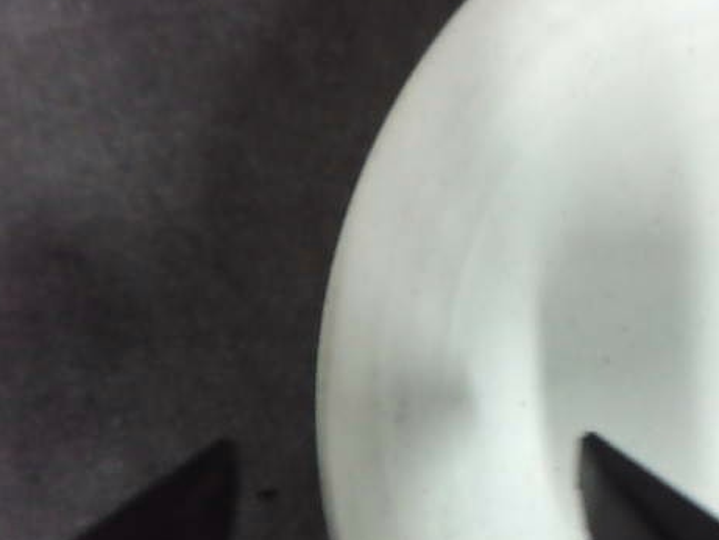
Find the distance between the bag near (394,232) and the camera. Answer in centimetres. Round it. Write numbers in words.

not visible

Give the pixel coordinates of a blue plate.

not visible

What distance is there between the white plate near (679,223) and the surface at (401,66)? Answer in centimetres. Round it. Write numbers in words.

seven centimetres

